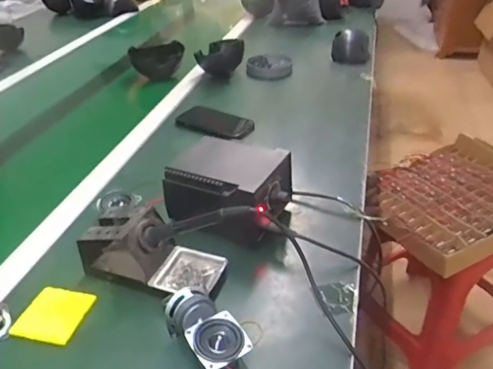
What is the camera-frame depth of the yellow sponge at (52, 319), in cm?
49.6
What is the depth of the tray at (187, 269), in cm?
53.1
